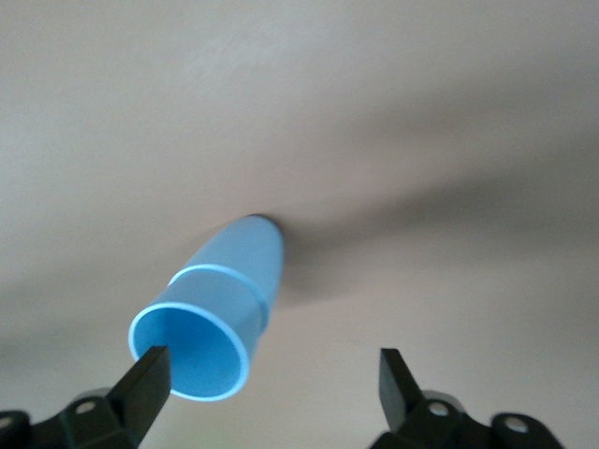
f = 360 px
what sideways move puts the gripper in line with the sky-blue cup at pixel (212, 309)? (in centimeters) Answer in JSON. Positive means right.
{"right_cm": -3.7}
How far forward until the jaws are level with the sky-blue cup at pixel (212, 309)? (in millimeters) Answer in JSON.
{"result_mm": 35}
